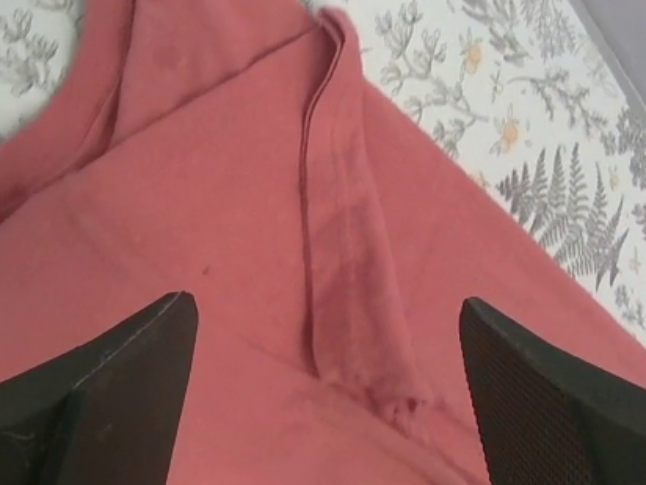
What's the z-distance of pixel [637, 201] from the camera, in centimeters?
The estimated depth of pixel [637, 201] from the camera is 48.6 cm.
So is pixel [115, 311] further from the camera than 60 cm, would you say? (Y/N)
N.
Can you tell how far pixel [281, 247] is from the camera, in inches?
From the viewpoint of this photo, pixel [281, 247] is 12.3 in away.
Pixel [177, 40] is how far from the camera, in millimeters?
The camera is separated from pixel [177, 40] by 274 mm.
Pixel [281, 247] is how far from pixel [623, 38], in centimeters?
Taking depth into account, pixel [623, 38] and pixel [281, 247] are 32.3 cm apart.
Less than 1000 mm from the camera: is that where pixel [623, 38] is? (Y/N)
Y.
